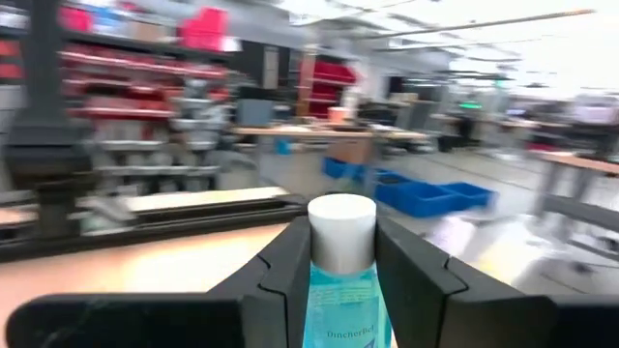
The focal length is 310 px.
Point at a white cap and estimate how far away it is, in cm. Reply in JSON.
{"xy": [342, 213], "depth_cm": 9.7}
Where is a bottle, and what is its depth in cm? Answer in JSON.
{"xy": [346, 320], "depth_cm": 10.0}
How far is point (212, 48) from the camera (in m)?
1.89
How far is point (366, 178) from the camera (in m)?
3.01
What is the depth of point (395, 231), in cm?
9.1
